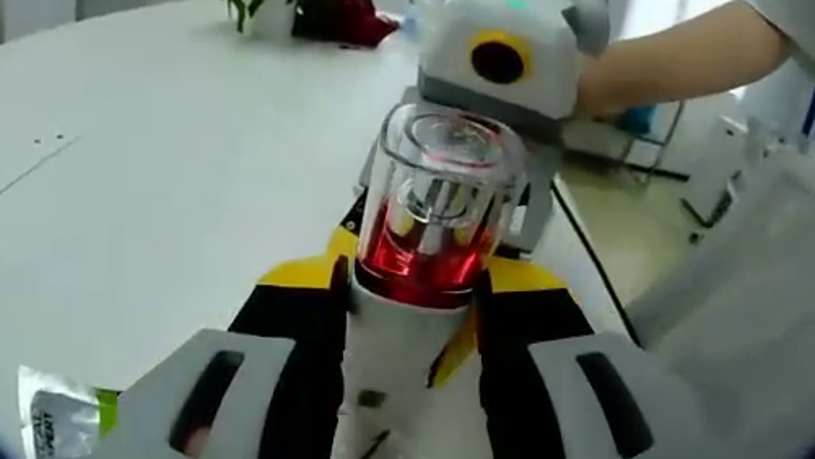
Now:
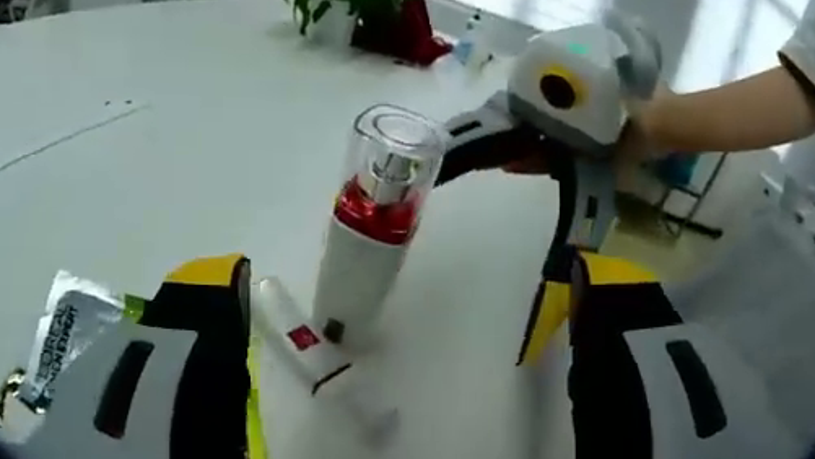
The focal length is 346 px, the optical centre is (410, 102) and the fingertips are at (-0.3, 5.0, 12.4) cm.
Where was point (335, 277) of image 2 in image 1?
[374, 349]
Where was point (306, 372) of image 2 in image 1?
[343, 453]
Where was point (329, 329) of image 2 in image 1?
[364, 399]
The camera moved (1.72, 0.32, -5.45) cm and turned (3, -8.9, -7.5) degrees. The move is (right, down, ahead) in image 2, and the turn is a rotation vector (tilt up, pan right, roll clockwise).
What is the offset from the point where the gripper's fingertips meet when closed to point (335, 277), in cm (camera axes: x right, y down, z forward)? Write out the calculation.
Same point in image 1: (374, 349)
Lens distortion: too large to triangulate
Depth ~ 15.6 cm
Right of the camera ~ -3.8 cm
Down from the camera ~ 8.9 cm
Offset = (right, down, depth) - fingertips = (-3.8, 8.9, 15.6) - (-0.3, 5.0, 12.4) = (-3.5, 3.9, 3.2) cm
If I closed now, would that point be between the fingertips? no
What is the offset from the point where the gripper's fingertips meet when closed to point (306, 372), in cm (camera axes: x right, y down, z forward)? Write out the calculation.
Same point in image 1: (343, 453)
Lens distortion: too large to triangulate
Depth ~ 14.3 cm
Right of the camera ~ -5.9 cm
Down from the camera ~ 15.2 cm
Offset = (right, down, depth) - fingertips = (-5.9, 15.2, 14.3) - (-0.3, 5.0, 12.4) = (-5.6, 10.2, 1.9) cm
If I closed now, would that point be between the fingertips? no
